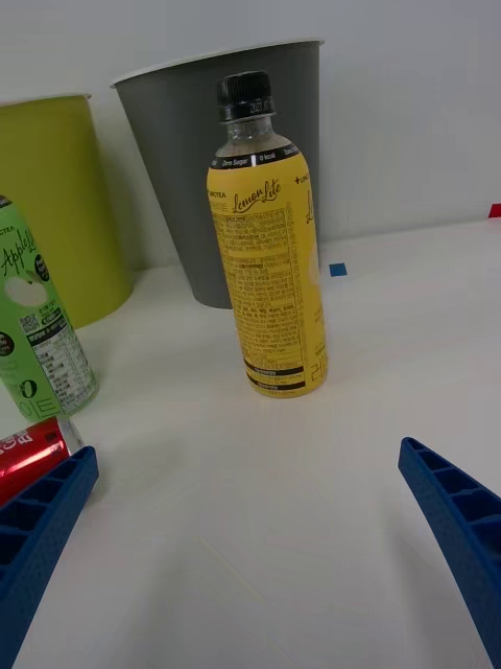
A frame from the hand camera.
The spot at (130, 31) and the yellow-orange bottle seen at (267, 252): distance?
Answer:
0.373 m.
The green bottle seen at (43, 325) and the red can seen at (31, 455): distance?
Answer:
0.102 m.
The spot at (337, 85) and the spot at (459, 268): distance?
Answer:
0.251 m.
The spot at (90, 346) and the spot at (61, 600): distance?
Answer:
0.263 m.
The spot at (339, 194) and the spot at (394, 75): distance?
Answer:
0.142 m.
